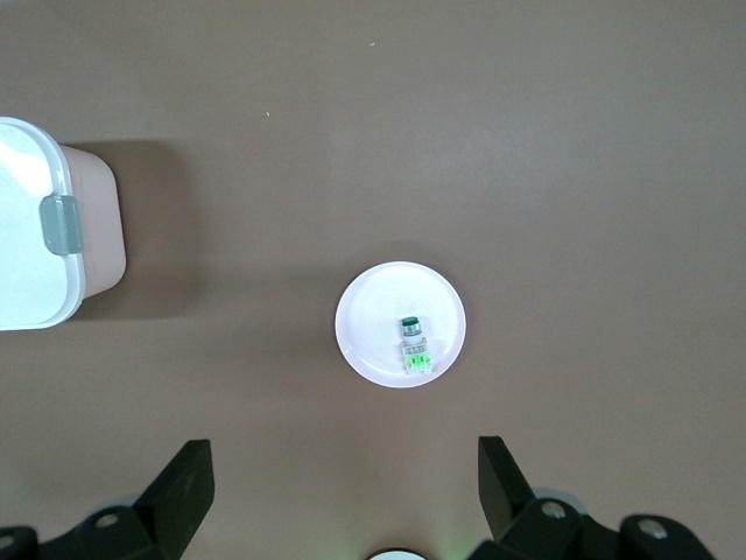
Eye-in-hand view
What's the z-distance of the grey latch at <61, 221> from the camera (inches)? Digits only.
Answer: 19.4
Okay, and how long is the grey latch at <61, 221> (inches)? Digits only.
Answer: 2.6
